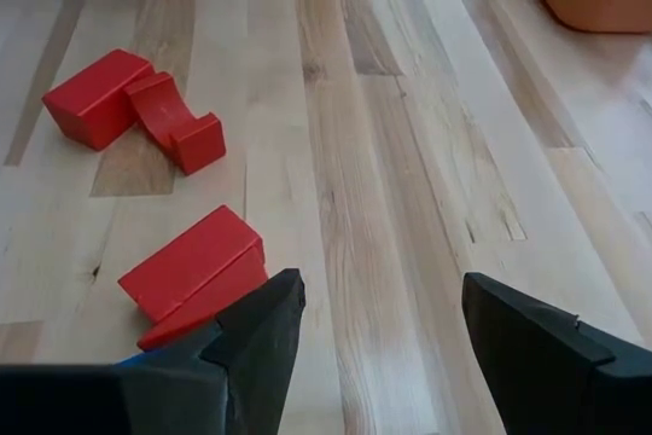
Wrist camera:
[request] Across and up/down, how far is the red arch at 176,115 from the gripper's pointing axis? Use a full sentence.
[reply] To line the gripper up with the red arch at 176,115 in its own frame, it should move 12.1 cm left and 3.1 cm up.
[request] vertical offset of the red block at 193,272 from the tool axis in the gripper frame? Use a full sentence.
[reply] The up/down offset of the red block at 193,272 from the tool axis, in the gripper's frame, is 3.0 cm down.
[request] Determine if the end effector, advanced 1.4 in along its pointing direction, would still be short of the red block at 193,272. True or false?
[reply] True.
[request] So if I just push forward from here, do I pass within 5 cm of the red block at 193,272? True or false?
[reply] False.
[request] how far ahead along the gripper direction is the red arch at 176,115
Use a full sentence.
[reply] The fingertips would draw level with the red arch at 176,115 after a forward move of 16.2 cm.
